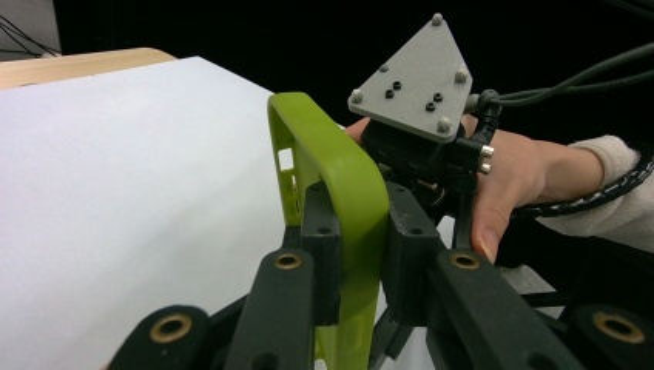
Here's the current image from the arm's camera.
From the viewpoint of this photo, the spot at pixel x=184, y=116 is 16 in away.
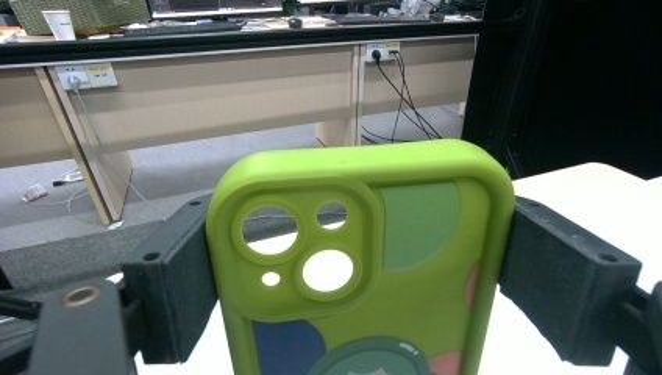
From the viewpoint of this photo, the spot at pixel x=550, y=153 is 52 in away.
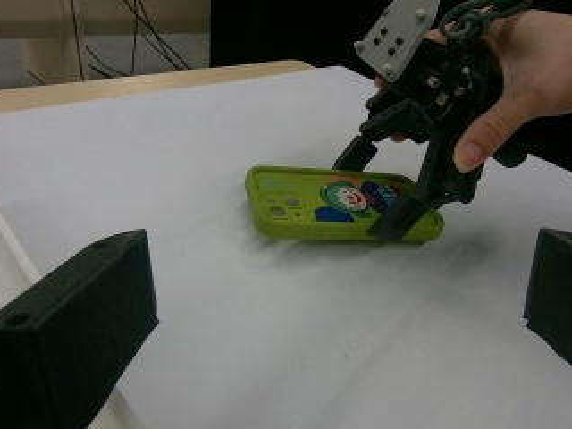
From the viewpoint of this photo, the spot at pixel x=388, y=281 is 11 in away.
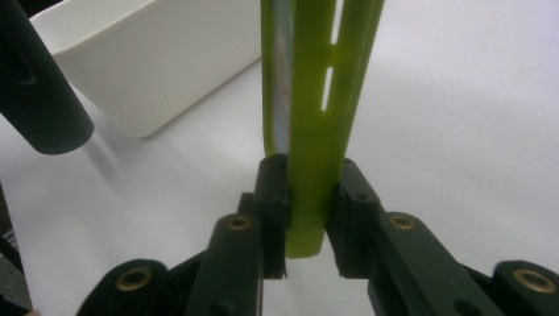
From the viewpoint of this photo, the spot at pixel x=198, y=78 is 10 in away.
